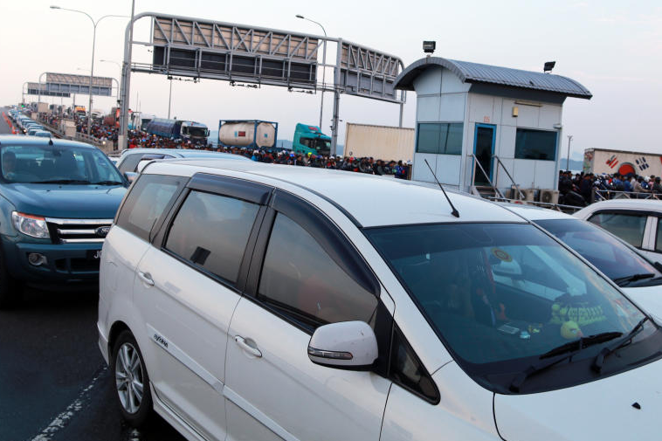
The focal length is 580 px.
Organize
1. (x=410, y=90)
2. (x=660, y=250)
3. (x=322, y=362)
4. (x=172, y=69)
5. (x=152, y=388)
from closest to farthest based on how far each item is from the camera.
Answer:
(x=322, y=362)
(x=152, y=388)
(x=660, y=250)
(x=410, y=90)
(x=172, y=69)

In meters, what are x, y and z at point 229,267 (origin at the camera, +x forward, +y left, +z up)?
(3.04, 0.53, -0.25)

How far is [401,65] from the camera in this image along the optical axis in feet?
135

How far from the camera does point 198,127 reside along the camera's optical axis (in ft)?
211

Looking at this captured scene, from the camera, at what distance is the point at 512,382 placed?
2041mm

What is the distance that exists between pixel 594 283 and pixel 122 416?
3.19 metres

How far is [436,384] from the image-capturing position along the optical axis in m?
2.02

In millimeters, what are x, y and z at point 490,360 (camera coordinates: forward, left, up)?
(2148, -596, -522)

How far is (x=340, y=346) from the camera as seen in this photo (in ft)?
6.85

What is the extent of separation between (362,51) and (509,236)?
1414 inches

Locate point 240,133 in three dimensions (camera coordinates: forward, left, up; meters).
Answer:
(54.33, 8.52, 8.25)

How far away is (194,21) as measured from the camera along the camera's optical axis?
32214 millimetres

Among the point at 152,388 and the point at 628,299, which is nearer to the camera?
the point at 628,299

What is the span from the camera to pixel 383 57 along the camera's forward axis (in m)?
39.1

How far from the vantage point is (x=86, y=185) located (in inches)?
289

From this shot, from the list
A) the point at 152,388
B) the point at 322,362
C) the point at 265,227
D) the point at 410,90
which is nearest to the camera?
the point at 322,362

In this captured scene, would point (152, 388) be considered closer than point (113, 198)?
Yes

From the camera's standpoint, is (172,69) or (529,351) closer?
(529,351)

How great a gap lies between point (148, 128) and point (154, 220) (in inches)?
3024

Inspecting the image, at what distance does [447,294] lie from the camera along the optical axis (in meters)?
2.41

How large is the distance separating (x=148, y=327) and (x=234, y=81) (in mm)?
31872

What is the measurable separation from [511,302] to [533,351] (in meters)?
0.33

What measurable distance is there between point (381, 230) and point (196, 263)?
1.28 metres
